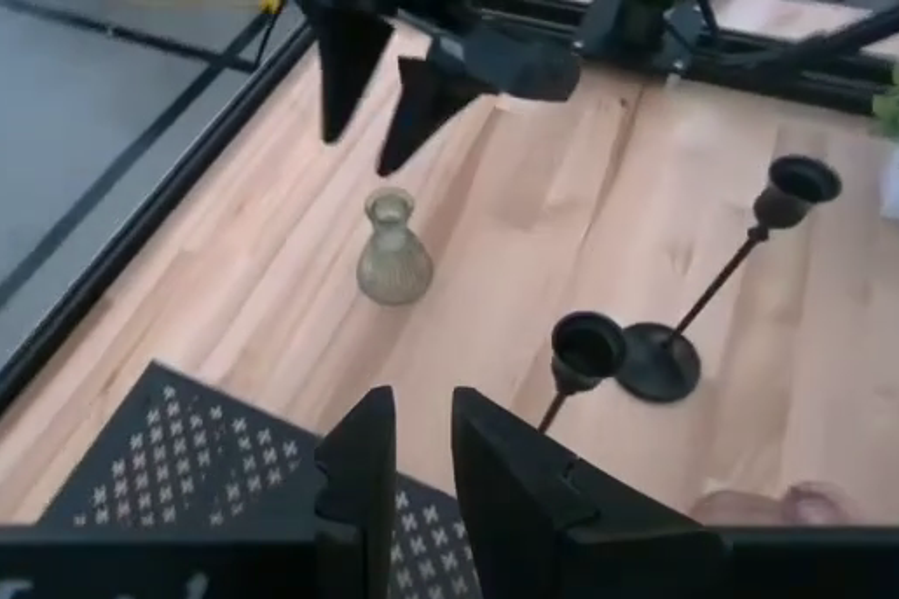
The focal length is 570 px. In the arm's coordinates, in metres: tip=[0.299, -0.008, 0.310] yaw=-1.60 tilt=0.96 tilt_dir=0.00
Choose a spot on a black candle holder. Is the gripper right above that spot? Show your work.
Black candle holder: at (658, 374)
Going straight down, the gripper lands at: (415, 589)
Offset right in the image ≈ 0.196 m
Offset up in the image ≈ 0.168 m
Image right, in the arm's axes = (cos(yaw), sin(yaw)) = (cos(-1.60), sin(-1.60)) = (-0.029, -1.000)
Image up, in the arm's axes = (-sin(yaw), cos(yaw)) = (1.000, -0.029)
Move = offset right · image right + offset up · image up = 0.196 · (-0.029, -1.000) + 0.168 · (1.000, -0.029) = (0.162, -0.201) m
New position = tip + move = (0.299, -0.008) + (0.162, -0.201) = (0.461, -0.209) m
Length of the move = √(0.162² + (-0.201)²) = 0.258 m
Lined up (within 0.02 m)? 0.258 ≥ 0.02, so no
